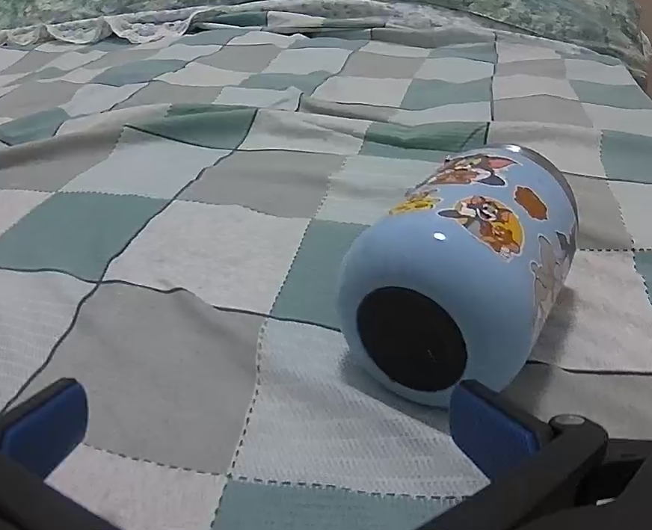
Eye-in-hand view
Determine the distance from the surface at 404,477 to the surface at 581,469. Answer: Somewhere around 11.5 centimeters.
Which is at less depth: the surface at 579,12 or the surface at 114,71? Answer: The surface at 114,71 is nearer the lens.
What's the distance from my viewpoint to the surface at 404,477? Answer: Roughly 18.5 centimeters.
